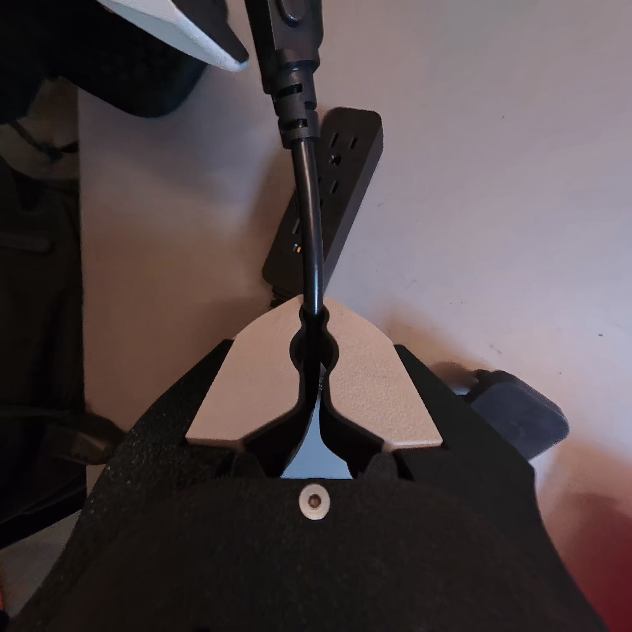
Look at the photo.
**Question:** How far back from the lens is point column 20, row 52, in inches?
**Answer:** 9.3 inches

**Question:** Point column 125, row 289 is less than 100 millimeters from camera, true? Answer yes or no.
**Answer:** no

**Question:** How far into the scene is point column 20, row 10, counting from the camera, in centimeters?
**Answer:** 21.9 centimeters

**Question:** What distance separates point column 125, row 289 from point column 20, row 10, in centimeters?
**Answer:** 24.7 centimeters

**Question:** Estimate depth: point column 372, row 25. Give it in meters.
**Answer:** 0.189 meters

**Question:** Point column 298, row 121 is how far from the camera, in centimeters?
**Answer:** 9.1 centimeters

